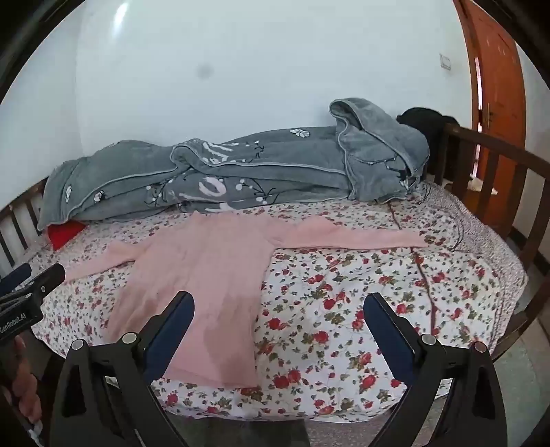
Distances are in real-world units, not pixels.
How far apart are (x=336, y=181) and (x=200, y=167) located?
47.4 cm

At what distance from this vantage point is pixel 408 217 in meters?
0.572

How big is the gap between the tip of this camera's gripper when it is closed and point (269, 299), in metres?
0.233

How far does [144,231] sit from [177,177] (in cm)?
22.7

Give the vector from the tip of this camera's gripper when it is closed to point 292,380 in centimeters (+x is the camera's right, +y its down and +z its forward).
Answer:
(1.8, 17.1, 12.1)

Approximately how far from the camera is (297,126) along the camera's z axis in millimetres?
893

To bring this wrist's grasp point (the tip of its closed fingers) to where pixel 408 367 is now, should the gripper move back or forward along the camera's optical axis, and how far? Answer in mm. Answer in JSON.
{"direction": "back", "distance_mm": 69}

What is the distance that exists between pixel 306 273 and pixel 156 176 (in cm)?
65.4

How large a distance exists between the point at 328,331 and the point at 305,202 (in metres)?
0.475

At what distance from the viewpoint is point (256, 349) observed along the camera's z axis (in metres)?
0.282

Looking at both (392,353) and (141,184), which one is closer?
(392,353)

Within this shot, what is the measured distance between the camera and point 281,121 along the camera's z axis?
883 millimetres

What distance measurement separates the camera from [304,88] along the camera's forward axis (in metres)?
0.796

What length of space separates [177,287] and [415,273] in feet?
1.563

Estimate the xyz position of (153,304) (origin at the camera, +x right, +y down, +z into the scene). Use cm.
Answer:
(-24.5, 13.6, 34.7)

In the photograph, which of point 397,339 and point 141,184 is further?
point 141,184

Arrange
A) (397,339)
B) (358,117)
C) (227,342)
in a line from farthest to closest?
1. (358,117)
2. (227,342)
3. (397,339)

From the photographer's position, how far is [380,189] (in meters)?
0.612

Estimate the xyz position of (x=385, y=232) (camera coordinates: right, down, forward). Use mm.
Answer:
(275, -5, 503)

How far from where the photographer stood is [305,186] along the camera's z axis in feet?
2.269

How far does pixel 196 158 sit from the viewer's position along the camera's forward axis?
69.0 cm

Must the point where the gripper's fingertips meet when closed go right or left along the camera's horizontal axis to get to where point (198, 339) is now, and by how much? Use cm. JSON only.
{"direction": "left", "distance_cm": 13.2}

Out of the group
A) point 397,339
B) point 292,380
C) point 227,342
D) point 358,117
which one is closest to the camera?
point 397,339

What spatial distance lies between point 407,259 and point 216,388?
423 mm

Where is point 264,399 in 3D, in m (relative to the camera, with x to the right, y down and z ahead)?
(-0.021, 0.234, 0.234)

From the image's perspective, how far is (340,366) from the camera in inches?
10.05

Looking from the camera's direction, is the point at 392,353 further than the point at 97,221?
No
